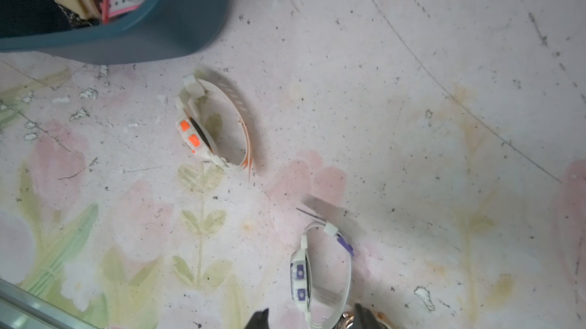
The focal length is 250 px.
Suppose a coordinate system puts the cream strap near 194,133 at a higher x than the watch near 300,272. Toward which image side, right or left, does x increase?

Left

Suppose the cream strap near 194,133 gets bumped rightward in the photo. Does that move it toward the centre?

Yes

